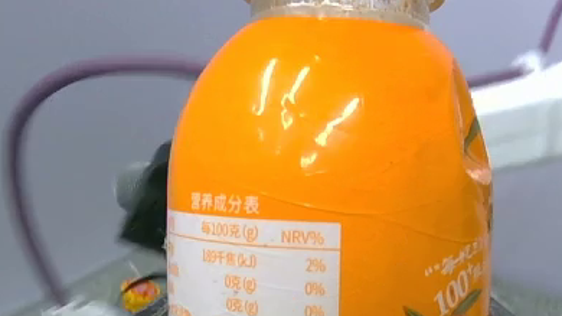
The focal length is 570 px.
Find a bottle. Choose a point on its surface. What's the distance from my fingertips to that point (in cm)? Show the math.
Where the fingertips would meet: at (337, 290), depth ≈ 14.9 cm
Bottle: at (327, 222), depth ≈ 8.2 cm
Ahead = object depth - fingertip depth = 8.2 - 14.9 = -6.7 cm
Right of the fingertips ≈ 0.1 cm
Down from the fingertips ≈ -1.8 cm
Total distance = sqrt(ahead^2 + right^2 + down^2) = sqrt((-6.7)^2 + 0.1^2 + (-1.8)^2) = 6.9 cm
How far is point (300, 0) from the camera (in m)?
0.093
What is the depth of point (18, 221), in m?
0.751
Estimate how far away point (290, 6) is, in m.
0.094
